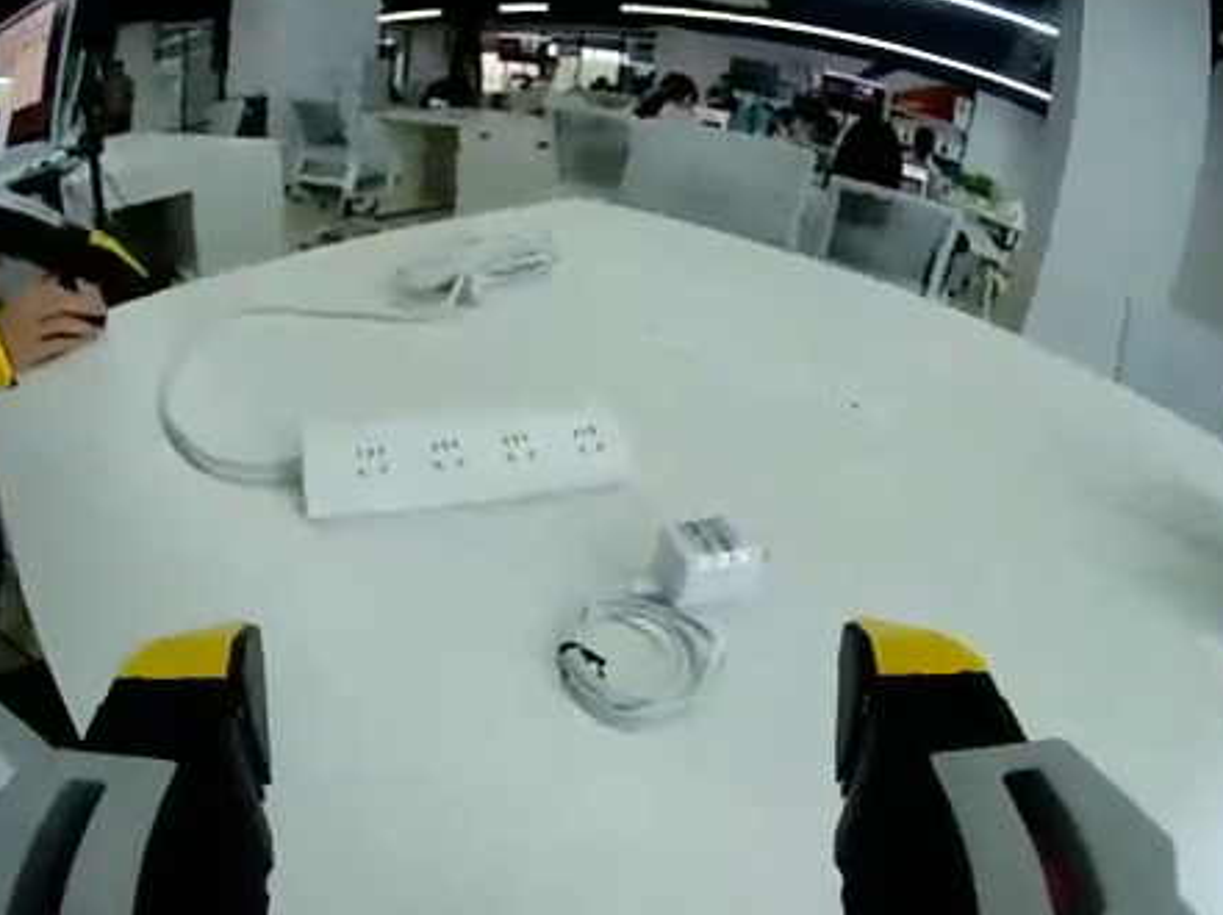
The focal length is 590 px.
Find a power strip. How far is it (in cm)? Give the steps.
Position in the image: (395, 467)
Opposite edges: (302, 472), (628, 451)
Apparent span = sqrt((628 - 302)^2 + (472 - 451)^2) = 327 px
True span ≈ 19.8 cm
Distance = focal length * true span / apparent span = 590 * 19.8 / 327 = 35.7 cm
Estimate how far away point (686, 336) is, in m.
0.60
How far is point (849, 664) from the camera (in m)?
0.09
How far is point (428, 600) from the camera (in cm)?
27.4
